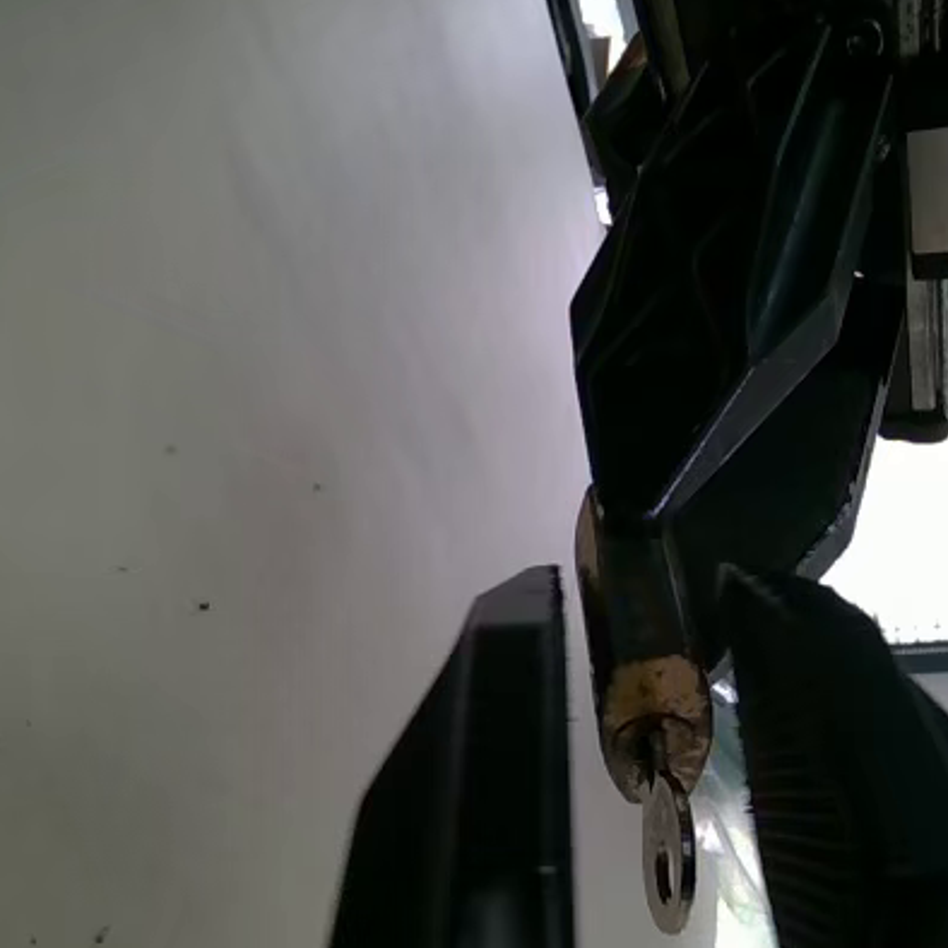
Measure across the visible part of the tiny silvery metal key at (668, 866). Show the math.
Physical size ≈ 1.5 cm
Opposite edges: (668, 778), (668, 932)
Size in pixels = 932 - 778 = 154 px
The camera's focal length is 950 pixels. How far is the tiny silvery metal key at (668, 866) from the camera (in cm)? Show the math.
Distance = focal length × physical size / size in pixels = 950 × 1.5 / 154 = 9.3 cm
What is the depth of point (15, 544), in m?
0.153
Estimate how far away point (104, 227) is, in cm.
18.6
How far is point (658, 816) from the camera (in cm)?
9.2
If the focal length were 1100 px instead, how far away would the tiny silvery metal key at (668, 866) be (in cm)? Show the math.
Distance = focal length × physical size / size in pixels = 1100 × 1.5 / 154 = 10.7 cm
